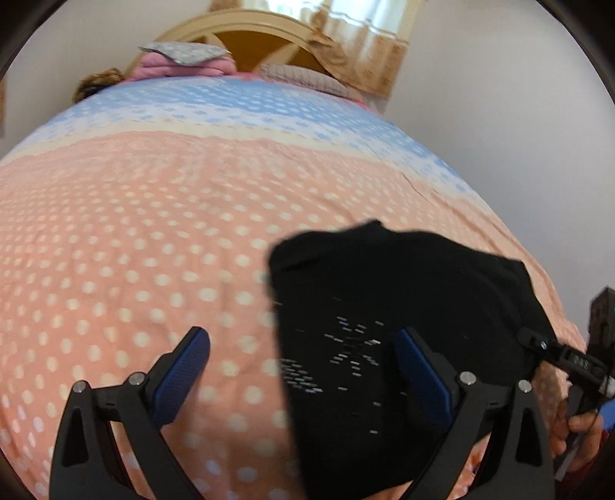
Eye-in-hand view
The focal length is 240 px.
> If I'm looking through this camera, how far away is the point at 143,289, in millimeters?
About 127 mm
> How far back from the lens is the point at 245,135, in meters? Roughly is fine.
About 0.34 m
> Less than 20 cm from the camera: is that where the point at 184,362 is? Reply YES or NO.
YES
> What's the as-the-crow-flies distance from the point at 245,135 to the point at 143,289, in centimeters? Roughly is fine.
About 31 cm
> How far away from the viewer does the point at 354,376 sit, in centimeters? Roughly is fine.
About 11 cm
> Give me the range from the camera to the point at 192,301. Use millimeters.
About 133 mm
